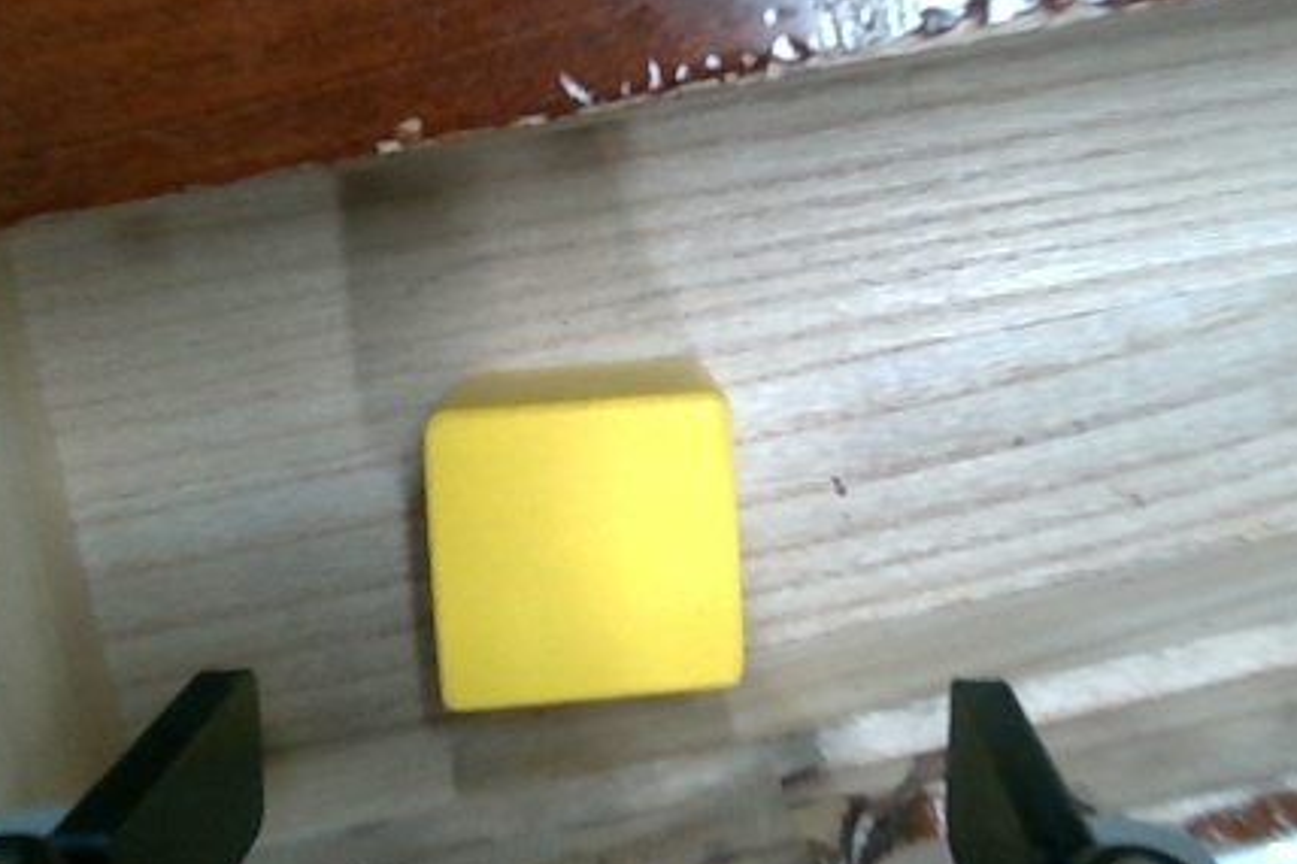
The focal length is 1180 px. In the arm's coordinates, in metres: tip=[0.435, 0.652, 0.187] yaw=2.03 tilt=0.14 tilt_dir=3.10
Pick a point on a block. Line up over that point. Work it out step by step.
Block: pixel (580, 544)
Where the gripper would land: (613, 646)
Gap right in the image ≈ -0.005 m
Gap up in the image ≈ 0.017 m
Image right, in the arm's axes = (cos(yaw), sin(yaw)) = (cos(2.03), sin(2.03)) = (-0.443, 0.896)
Image up, in the arm's axes = (-sin(yaw), cos(yaw)) = (-0.896, -0.443)
Move = gap right * image right + gap up * image up = -0.005 * (-0.443, 0.896) + 0.017 * (-0.896, -0.443) = (-0.013, -0.012) m
Goal = tip + move = (0.435, 0.652) + (-0.013, -0.012) = (0.422, 0.640) m
Distance to move = sqrt((-0.013)^2 + (-0.012)^2) = 0.018 m
Lined up before moving (within 0.02 m)? 0.018 < 0.02, so yes
